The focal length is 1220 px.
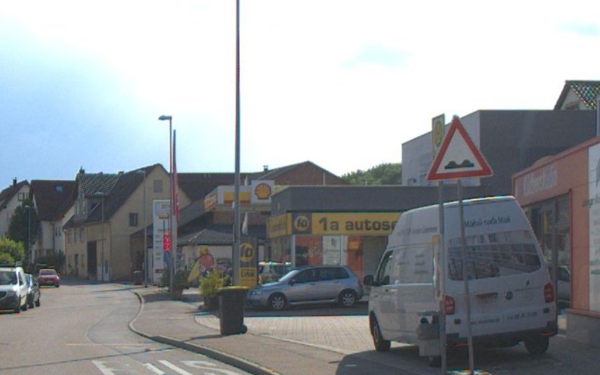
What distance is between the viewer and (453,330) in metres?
18.8

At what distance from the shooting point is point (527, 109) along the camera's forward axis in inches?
1882

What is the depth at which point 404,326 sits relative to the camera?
21.0 m

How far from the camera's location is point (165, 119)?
5843cm

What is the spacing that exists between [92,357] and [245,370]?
3.97 metres

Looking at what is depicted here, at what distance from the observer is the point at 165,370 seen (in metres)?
19.5

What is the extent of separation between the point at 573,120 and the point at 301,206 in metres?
10.8

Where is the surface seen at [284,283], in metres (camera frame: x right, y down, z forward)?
(-0.57, 3.27, 43.93)

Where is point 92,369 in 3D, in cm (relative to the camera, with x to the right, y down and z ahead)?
(-339, 283, 1969)

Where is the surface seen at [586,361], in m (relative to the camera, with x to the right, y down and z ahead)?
(3.96, 2.32, 17.40)

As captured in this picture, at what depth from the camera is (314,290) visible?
1734 inches

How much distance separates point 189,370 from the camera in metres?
19.5

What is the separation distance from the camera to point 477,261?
1888cm

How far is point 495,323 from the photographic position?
18.8 metres
